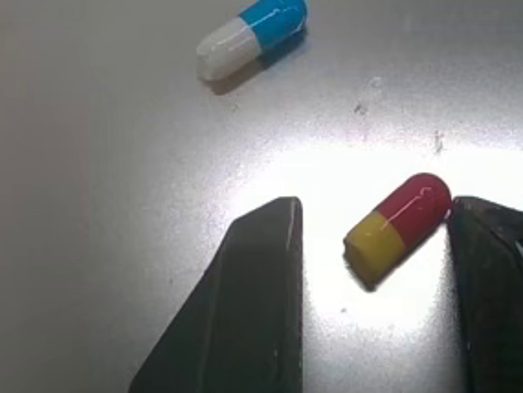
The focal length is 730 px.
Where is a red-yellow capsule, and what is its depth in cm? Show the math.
Position in the image: (397, 226)
Endpoints: (351, 269), (445, 183)
Size in pixels = √((445 − 351)² + (269 − 183)²) = 127 px
True size ≈ 1.8 cm
Distance = focal length × true size / size in pixels = 730 × 1.8 / 127 = 10.3 cm
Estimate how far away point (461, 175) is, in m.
0.108
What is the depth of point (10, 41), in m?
0.118
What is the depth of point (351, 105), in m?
0.113
